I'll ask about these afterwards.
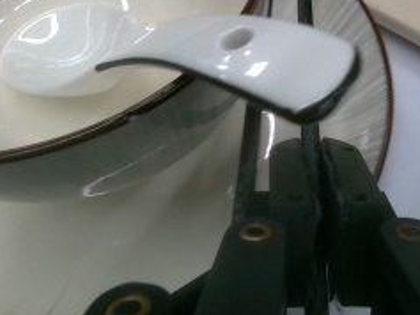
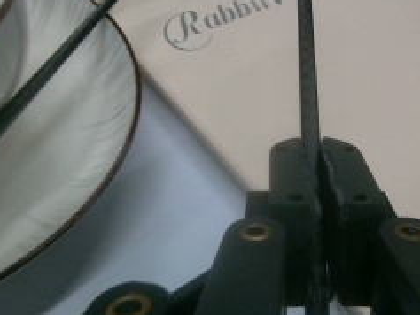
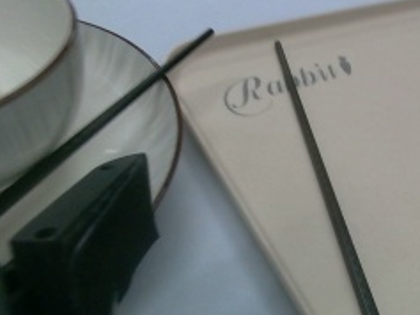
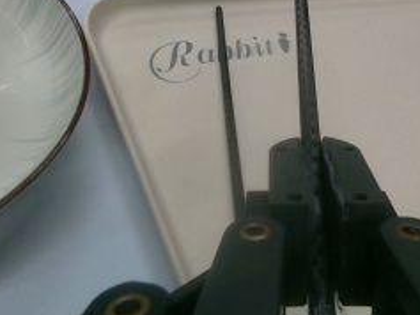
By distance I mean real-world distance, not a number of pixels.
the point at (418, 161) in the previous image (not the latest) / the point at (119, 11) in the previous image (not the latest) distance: 22.9 cm
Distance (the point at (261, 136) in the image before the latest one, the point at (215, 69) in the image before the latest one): 6.3 cm
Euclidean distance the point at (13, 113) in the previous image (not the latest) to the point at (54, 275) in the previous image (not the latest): 7.9 cm
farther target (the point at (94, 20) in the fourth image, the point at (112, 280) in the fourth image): the point at (94, 20) in the fourth image
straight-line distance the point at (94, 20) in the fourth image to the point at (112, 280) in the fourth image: 14.6 cm
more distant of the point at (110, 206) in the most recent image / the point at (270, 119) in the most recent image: the point at (270, 119) in the most recent image
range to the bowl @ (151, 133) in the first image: 8.3 cm
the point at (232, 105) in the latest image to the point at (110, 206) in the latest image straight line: 8.7 cm
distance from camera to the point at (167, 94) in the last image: 22.0 cm
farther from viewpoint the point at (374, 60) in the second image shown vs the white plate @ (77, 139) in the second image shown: the point at (374, 60) in the second image shown
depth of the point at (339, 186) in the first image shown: 7.8 cm
